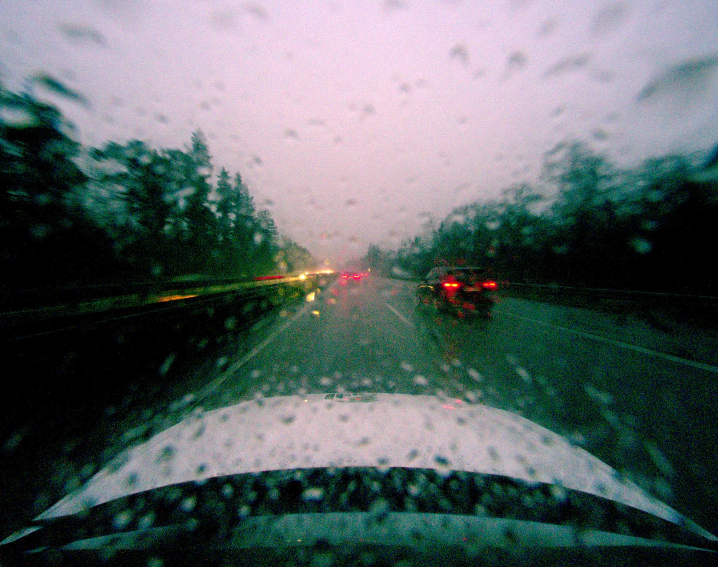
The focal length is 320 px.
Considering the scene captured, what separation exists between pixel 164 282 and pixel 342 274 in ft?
75.6

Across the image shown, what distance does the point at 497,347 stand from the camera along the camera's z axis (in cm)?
927

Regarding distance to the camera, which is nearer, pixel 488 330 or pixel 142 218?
pixel 488 330

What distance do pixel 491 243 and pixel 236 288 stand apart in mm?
8743

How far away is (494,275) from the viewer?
934 centimetres

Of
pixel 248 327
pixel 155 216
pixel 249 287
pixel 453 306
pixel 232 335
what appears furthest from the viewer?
pixel 155 216

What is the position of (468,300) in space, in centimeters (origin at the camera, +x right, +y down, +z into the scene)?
(311, 46, 935)

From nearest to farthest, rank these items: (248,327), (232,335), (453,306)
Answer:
(232,335) < (248,327) < (453,306)

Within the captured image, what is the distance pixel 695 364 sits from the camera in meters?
5.28

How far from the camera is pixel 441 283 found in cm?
938

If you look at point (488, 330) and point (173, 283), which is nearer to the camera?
point (173, 283)

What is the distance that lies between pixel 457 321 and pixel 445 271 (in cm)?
147

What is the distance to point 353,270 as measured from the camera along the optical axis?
97.3ft

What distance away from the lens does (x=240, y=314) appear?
34.1 ft

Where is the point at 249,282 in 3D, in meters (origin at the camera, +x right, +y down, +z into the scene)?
(-4.53, -0.06, 13.22)

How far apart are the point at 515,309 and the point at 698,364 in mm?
4162

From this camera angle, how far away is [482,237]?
9.46 meters

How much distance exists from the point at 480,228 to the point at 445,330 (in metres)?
3.05

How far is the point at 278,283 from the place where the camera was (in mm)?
18496

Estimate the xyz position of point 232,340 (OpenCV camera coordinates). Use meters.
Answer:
(-2.90, 1.28, 7.36)

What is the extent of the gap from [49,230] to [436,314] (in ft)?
149

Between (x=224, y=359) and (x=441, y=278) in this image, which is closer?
(x=224, y=359)

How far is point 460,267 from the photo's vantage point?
9584mm
